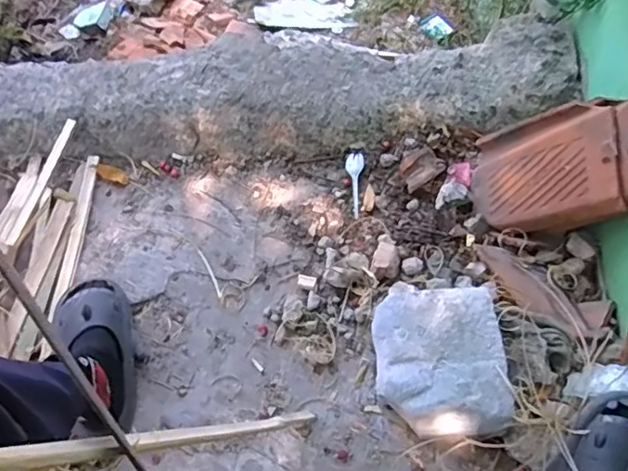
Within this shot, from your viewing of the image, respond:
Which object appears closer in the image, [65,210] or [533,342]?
[533,342]

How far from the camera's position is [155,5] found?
211.1 centimetres

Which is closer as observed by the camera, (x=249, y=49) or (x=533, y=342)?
(x=533, y=342)

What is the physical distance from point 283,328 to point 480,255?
1.284 feet

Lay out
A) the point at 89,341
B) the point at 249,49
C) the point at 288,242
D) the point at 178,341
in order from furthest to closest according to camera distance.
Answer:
the point at 249,49 > the point at 288,242 > the point at 178,341 > the point at 89,341

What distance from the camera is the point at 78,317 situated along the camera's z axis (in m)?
0.932

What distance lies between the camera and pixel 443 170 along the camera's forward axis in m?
1.179

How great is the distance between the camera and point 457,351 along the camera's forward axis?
904mm

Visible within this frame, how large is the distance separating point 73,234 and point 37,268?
9.6 centimetres

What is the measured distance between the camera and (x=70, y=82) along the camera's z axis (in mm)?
1225

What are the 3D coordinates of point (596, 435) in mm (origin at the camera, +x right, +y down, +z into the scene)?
(408, 288, 816)

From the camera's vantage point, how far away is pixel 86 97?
1.208 meters

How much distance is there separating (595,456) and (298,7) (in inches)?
73.86

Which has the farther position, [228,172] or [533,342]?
[228,172]

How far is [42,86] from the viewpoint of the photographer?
121.3 cm

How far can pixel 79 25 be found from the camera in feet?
6.818

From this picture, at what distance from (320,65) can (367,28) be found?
0.843m

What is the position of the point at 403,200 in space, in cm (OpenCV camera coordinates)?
(18.1, -7.0, 115.8)

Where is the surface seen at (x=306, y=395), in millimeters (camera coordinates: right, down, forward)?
(-13, 275, 966)

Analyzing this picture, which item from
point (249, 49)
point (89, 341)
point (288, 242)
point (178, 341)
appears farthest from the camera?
point (249, 49)

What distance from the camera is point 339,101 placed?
4.019 ft

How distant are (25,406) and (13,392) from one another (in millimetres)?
26

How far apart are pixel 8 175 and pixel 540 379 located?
43.15 inches
